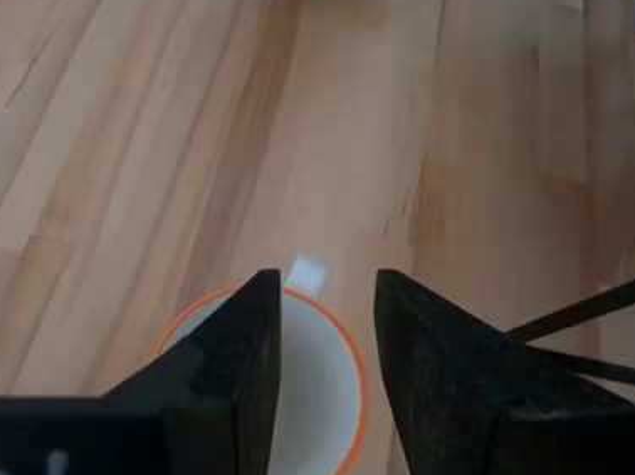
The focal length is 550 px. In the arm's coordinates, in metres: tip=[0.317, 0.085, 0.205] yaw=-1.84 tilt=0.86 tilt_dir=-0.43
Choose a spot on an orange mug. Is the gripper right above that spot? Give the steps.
Orange mug: at (309, 400)
Spot straight below the gripper: (238, 426)
Gap right in the picture ≈ 0.020 m
Gap up in the picture ≈ 0.000 m
Picture right, in the arm's axes = (cos(yaw), sin(yaw)) = (cos(-1.84), sin(-1.84)) = (-0.266, -0.964)
Picture up, in the arm's axes = (-sin(yaw), cos(yaw)) = (0.964, -0.266)
Move = gap right · picture right + gap up · picture up = 0.020 · (-0.266, -0.964) + 0.000 · (0.964, -0.266) = (-0.005, -0.019) m
Target = tip + move = (0.317, 0.085) + (-0.005, -0.019) = (0.312, 0.066) m
Length of the move = √((-0.005)² + (-0.019)²) = 0.01965 m
Lined up (within 0.02 m)? 0.01965 < 0.02, so yes
